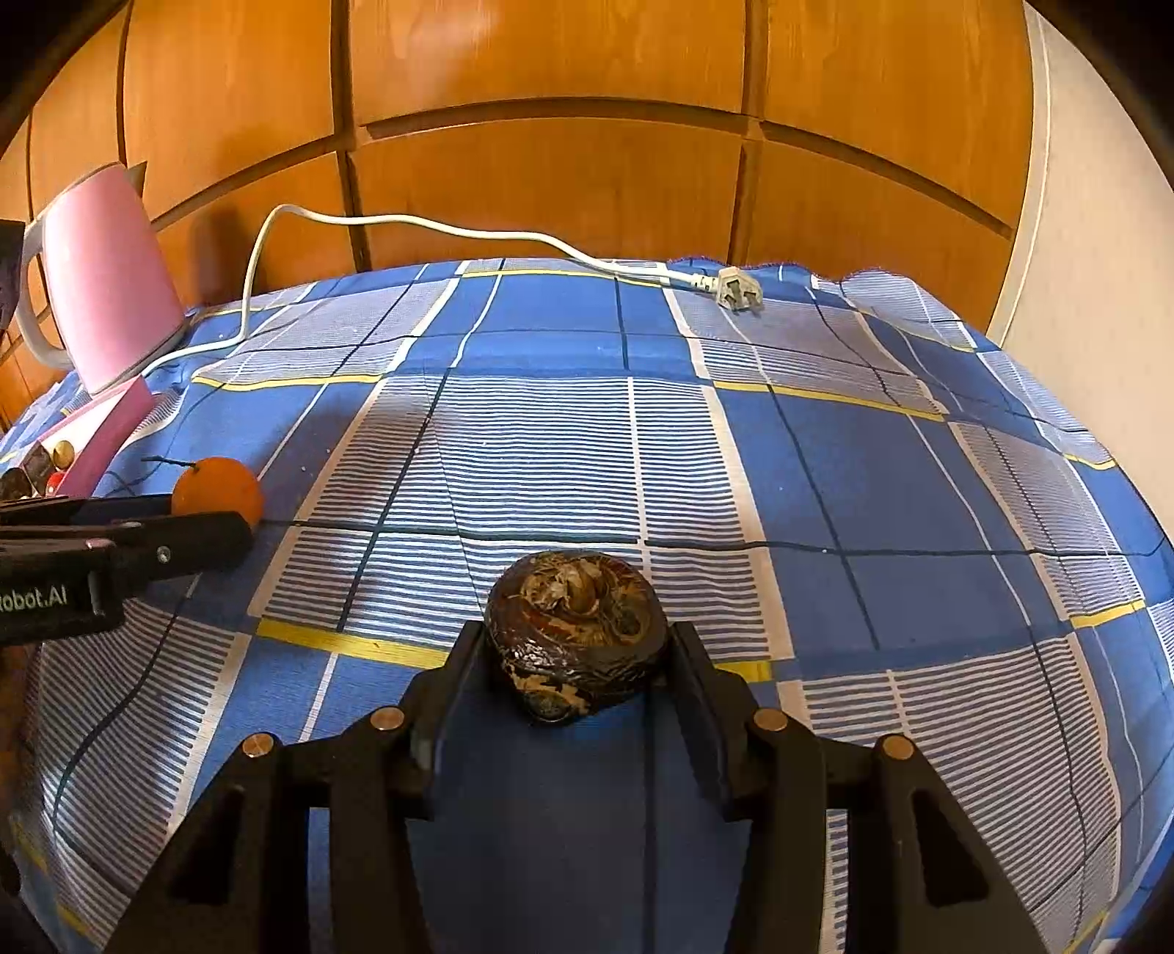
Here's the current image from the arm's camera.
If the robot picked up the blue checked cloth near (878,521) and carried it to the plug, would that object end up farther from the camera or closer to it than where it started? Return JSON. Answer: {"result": "farther"}
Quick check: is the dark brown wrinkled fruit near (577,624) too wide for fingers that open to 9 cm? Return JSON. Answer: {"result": false}
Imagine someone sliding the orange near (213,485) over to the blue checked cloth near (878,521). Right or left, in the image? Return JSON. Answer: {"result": "right"}
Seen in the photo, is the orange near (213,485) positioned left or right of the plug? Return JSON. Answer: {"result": "left"}
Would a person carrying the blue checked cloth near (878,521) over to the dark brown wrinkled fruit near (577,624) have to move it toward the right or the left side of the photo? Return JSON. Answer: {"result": "left"}
